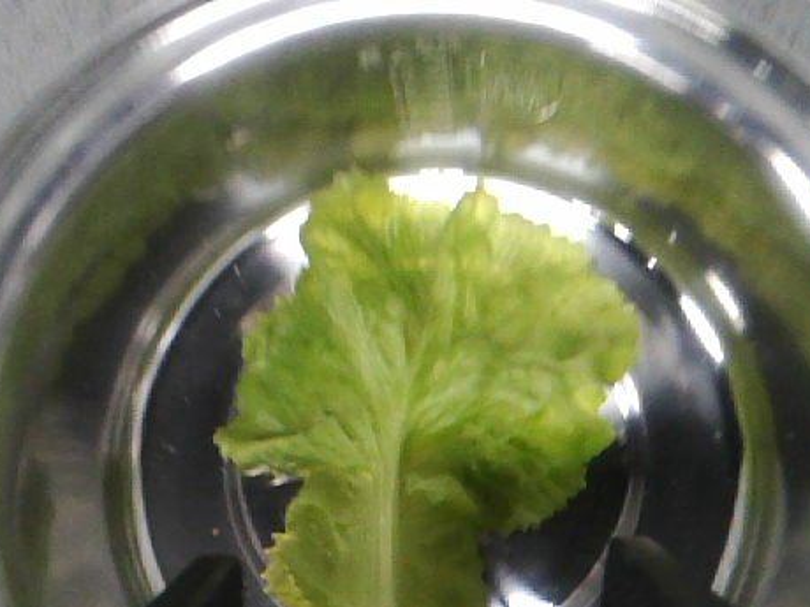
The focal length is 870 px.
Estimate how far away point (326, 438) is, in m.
0.262
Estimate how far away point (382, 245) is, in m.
0.286
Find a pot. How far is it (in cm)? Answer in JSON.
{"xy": [800, 417], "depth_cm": 22.0}
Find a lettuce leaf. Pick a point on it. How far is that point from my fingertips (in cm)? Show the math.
Where the fingertips would meet: pixel (418, 604), depth ≈ 12.0 cm
Lettuce leaf: pixel (432, 370), depth ≈ 26.9 cm
Ahead = object depth - fingertip depth = 26.9 - 12.0 = 14.9 cm
Right of the fingertips ≈ 0.5 cm
Down from the fingertips ≈ -3.5 cm
Straight-line distance = √(ahead² + right² + down²) = √(14.9² + 0.5² + (-3.5)²) = 15.3 cm
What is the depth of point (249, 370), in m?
0.284
